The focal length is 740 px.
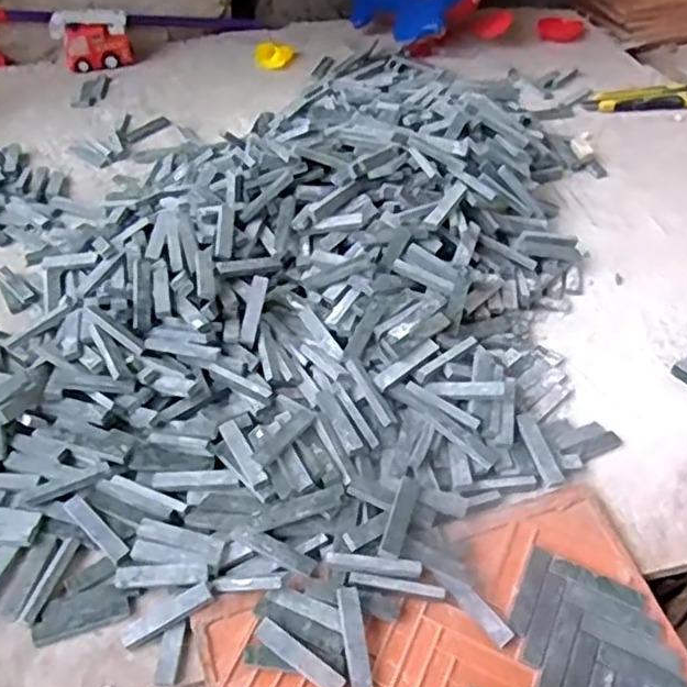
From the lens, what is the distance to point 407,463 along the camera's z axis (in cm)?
52.9

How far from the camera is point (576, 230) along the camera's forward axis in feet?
2.391

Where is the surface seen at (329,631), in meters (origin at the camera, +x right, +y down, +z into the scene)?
(-0.009, 0.182, 0.460)

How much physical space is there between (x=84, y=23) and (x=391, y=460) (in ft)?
2.375

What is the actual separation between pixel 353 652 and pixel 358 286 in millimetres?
299

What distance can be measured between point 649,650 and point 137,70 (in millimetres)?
862

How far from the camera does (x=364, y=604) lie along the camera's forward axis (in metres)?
0.470

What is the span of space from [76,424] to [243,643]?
210 millimetres

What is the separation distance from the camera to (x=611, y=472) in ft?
1.818

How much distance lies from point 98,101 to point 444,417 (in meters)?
0.634

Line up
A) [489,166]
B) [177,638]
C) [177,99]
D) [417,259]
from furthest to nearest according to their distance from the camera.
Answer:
[177,99]
[489,166]
[417,259]
[177,638]

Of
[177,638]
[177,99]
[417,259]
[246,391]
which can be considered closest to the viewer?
[177,638]

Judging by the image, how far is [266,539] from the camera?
0.493 m

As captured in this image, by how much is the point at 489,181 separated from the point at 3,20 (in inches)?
27.05

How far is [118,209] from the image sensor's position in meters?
0.743

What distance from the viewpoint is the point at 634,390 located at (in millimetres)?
602

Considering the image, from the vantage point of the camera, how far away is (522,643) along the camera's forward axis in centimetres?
46.2

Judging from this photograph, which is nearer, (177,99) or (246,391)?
(246,391)

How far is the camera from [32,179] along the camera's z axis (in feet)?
2.559

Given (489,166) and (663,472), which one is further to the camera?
(489,166)

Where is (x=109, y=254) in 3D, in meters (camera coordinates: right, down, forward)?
(-0.211, -0.080, 0.658)

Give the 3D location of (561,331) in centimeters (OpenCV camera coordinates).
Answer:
(18.9, -1.0, 64.7)

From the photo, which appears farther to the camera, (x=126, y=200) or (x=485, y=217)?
(x=126, y=200)
